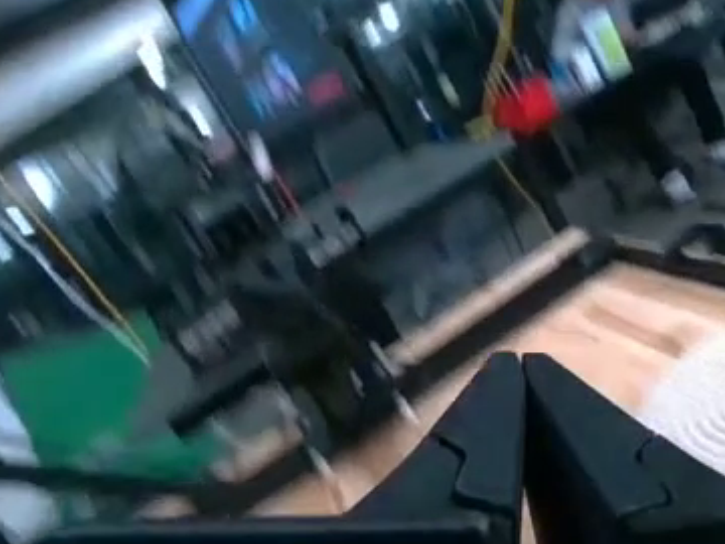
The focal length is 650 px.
Question: Looking at this photo, is the spot at (349,71) farther from the camera than the spot at (713,97)?
Answer: nope

Question: What is the depth value of the spot at (486,33)? Roughly is fine.
Answer: Looks like 3.5 m.

Question: How far away does the spot at (67,140) sit from the point where this was shot? Roughly is fine.
Answer: It's about 3.3 m away.

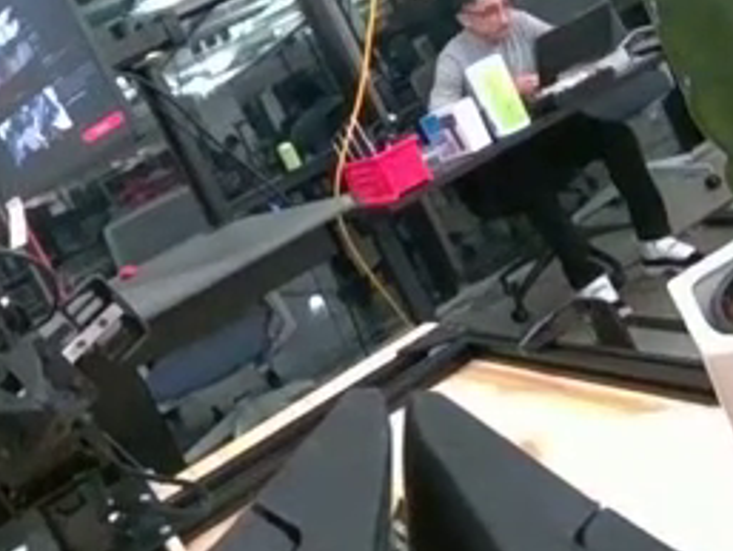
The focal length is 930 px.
Question: Looking at this photo, is the spot at (86,75) farther from the camera than the spot at (620,118)?
Answer: nope

Question: What is the depth value of the spot at (728,32)? Roughly is fine.
Answer: Looks like 0.3 m.

Question: How far away does the spot at (241,249) sit from the point where this was shot? Roughly is fine.
Answer: It's about 1.3 m away.

